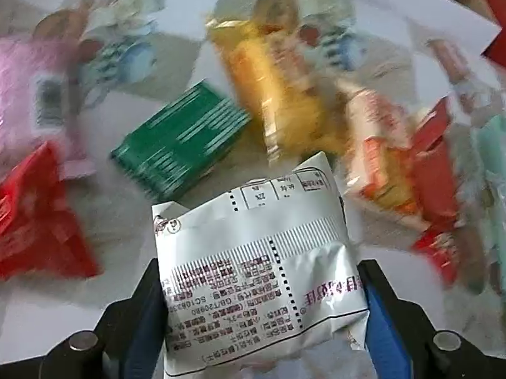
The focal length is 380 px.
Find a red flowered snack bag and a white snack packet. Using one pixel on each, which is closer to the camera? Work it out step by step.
Red flowered snack bag: pixel (14, 226), depth ≈ 12.7 cm
White snack packet: pixel (257, 268), depth ≈ 10.1 cm
Comparison: 10.1 < 12.7
Answer: white snack packet
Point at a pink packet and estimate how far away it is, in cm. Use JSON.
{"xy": [35, 102], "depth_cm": 17.3}
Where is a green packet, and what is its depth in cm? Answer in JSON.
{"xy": [187, 136], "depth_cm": 19.9}
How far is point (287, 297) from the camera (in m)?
0.099
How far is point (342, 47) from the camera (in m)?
0.306
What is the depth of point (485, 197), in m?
0.274
